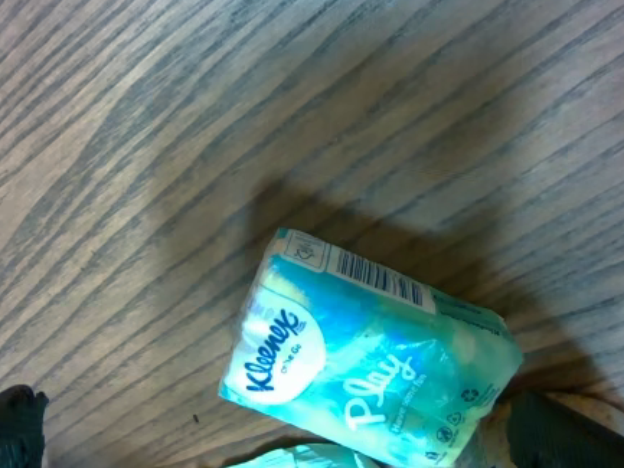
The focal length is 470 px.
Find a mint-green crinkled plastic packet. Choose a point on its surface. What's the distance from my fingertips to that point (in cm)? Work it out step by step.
Where the fingertips would meet: pixel (286, 413), depth ≈ 9.5 cm
Mint-green crinkled plastic packet: pixel (372, 360), depth ≈ 12.7 cm
Forward = object depth − fingertip depth = 12.7 − 9.5 = 3.2 cm
Right of the fingertips ≈ 2.3 cm
Down from the fingertips ≈ -0.2 cm
Distance = √(forward² + right² + down²) = √(3.2² + 2.3² + (-0.2)²) = 3.9 cm
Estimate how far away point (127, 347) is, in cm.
17.5
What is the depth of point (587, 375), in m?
0.149
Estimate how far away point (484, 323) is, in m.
0.132
